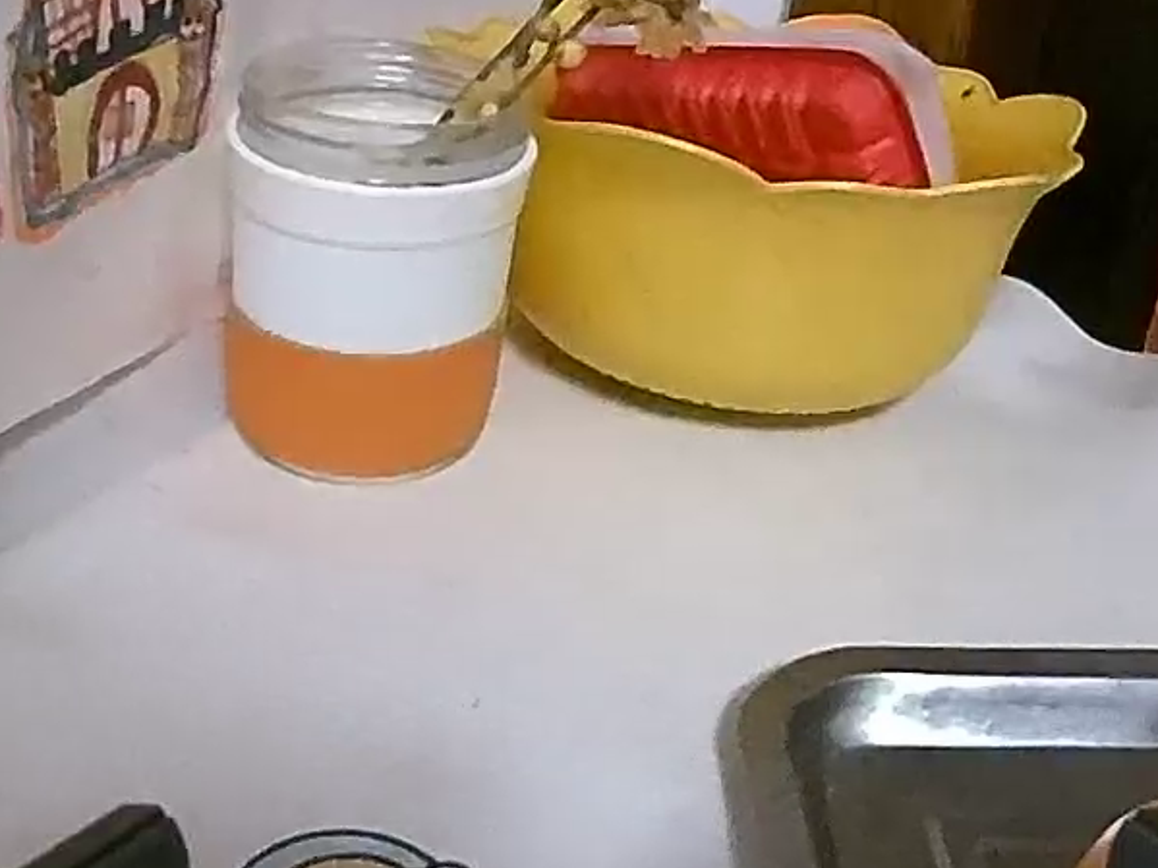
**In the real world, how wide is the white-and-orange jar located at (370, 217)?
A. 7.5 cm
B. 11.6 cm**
A

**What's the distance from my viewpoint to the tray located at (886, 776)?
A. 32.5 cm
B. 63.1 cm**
A

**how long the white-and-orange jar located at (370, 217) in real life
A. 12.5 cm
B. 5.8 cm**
A

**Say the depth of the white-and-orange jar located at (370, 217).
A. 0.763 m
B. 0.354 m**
B

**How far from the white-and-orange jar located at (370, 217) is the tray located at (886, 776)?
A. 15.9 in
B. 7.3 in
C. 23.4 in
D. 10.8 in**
B

